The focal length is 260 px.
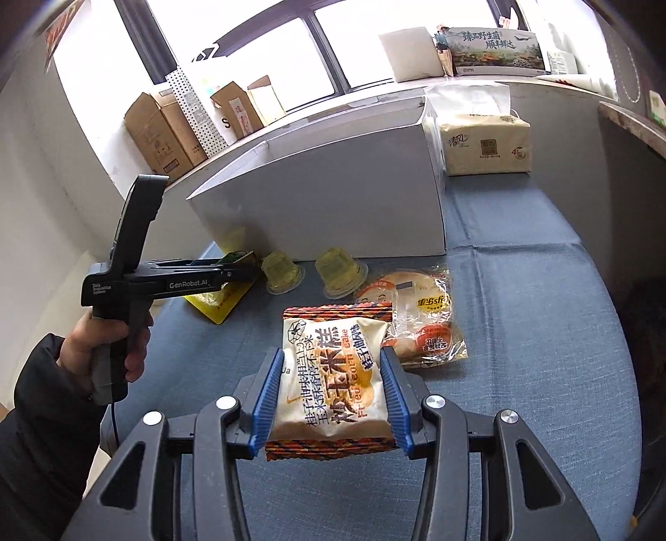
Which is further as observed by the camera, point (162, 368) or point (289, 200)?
point (162, 368)

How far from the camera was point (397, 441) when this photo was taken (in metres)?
0.072

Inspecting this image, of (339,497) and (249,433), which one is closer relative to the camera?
(249,433)

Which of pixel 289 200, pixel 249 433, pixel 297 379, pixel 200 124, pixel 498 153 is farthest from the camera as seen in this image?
pixel 200 124

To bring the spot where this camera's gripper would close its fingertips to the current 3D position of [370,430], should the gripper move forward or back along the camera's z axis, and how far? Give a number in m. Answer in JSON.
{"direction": "back", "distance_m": 0.042}

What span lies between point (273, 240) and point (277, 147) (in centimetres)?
22.7

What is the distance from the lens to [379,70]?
690 millimetres

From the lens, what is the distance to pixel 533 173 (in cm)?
24.8

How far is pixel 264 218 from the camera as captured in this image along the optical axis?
0.258 m

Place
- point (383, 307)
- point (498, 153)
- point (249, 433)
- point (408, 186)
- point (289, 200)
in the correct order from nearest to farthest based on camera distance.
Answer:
point (249, 433) → point (383, 307) → point (408, 186) → point (289, 200) → point (498, 153)

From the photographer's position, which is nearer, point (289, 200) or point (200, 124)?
point (289, 200)

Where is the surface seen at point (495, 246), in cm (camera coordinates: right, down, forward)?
(15.2, -3.7, 19.5)

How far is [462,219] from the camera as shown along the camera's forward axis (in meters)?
0.238

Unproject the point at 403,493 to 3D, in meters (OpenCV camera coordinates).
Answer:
(0.042, 0.115, 0.104)

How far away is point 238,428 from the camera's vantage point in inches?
2.63

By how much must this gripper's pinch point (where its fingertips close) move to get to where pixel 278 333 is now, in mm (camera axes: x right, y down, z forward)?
(-47, 5, 98)

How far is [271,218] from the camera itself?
254 millimetres

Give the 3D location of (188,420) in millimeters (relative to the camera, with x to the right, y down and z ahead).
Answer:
(-46, 44, 67)

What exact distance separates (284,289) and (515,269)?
0.223 m

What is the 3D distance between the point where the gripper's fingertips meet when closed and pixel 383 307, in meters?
0.038

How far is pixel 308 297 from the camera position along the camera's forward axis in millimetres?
247

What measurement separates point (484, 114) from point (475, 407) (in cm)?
35.8

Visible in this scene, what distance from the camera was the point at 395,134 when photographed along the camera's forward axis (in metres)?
0.150

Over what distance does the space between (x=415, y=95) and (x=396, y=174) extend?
1.000 feet

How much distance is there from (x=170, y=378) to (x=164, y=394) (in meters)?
0.021

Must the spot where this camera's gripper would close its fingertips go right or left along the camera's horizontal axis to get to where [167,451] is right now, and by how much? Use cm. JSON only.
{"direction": "left", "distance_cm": 5.0}

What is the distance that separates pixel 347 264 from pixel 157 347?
285mm
